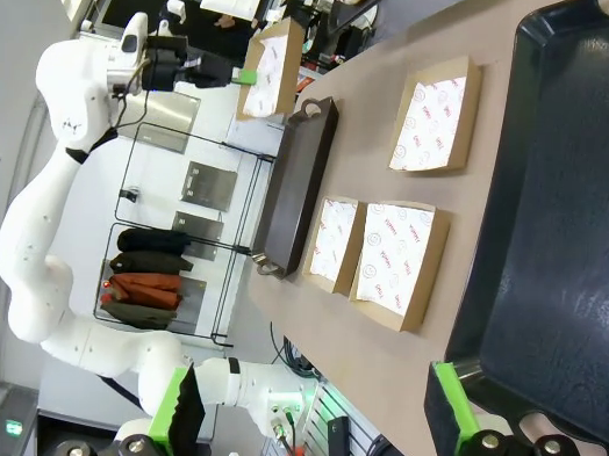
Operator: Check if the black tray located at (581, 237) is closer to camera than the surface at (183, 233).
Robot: Yes
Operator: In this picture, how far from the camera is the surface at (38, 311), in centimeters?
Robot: 65 centimeters
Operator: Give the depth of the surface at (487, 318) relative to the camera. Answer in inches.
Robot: 14 inches
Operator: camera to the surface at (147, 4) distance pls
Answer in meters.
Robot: 3.79 meters
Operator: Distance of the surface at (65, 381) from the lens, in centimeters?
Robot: 346 centimeters
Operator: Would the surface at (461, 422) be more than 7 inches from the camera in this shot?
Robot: No
